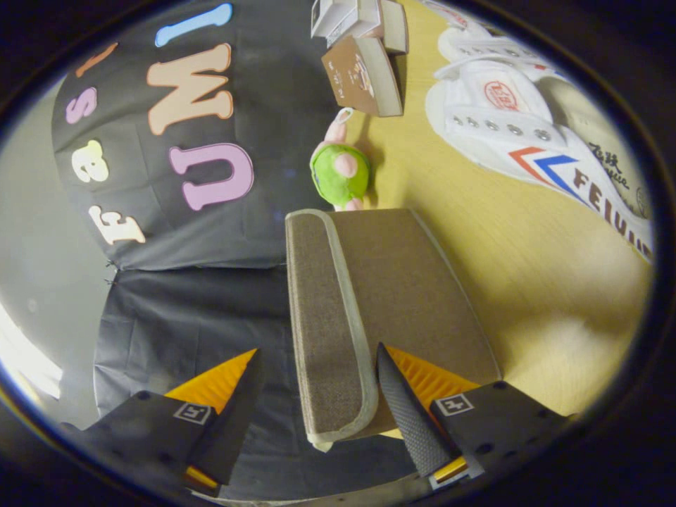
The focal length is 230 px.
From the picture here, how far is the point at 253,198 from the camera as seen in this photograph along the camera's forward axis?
31.90 inches

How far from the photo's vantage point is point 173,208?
0.753 meters

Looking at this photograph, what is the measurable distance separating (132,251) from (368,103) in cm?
126.2

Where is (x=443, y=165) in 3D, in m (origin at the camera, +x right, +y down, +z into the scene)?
(0.122, -0.115, 0.225)

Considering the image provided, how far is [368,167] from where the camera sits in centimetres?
42.3

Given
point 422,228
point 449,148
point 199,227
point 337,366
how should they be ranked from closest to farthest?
point 337,366 < point 449,148 < point 422,228 < point 199,227

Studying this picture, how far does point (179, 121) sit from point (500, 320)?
95.0cm

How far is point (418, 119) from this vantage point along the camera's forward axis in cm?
24.2

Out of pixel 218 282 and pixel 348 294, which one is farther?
pixel 218 282

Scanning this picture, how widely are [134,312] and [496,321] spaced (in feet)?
4.122

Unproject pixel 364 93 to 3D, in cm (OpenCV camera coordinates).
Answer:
(4.7, -28.2, 27.0)

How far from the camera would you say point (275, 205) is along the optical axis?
85.1 centimetres

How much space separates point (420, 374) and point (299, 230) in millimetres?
180

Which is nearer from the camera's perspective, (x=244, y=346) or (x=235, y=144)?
(x=235, y=144)

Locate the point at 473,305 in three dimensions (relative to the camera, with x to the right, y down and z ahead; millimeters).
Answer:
(141, 60, 204)

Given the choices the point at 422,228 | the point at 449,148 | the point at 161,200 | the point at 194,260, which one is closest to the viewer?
the point at 449,148

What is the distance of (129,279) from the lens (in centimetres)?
83.9

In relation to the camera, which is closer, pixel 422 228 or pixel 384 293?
pixel 384 293

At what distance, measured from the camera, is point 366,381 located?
126mm

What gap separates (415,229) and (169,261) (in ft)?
3.789

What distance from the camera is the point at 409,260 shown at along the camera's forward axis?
221mm

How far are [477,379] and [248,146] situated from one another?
0.850 m

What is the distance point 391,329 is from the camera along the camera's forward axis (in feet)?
0.533
